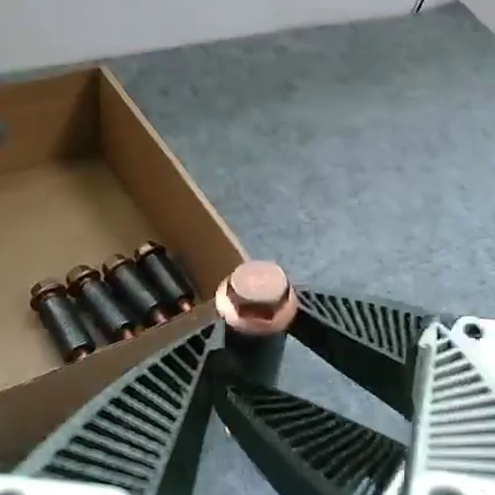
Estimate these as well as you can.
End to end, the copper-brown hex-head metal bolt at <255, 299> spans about 25 millimetres.
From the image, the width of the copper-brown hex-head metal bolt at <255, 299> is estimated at 16 millimetres.
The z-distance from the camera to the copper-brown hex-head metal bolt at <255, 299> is 119 millimetres.
